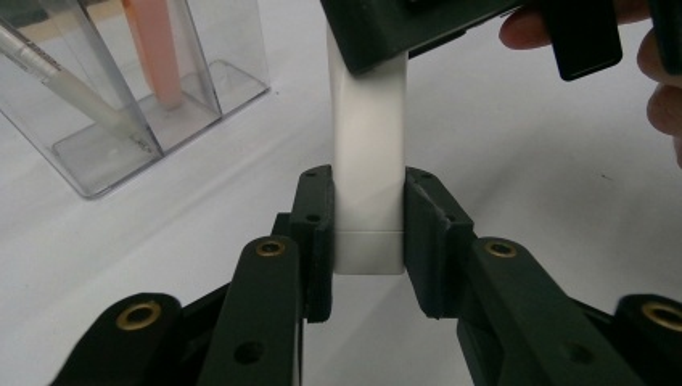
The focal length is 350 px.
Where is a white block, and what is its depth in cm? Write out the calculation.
Location: (367, 95)
Edges: (335, 153), (402, 153)
Size in the image = 402 − 335 = 67 px
True size ≈ 1.8 cm
Distance from the camera = focal length × true size / size in the image = 350 × 1.8 / 67 = 9.4 cm
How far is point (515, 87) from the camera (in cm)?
23.6
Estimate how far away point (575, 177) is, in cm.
18.5
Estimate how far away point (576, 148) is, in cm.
19.9
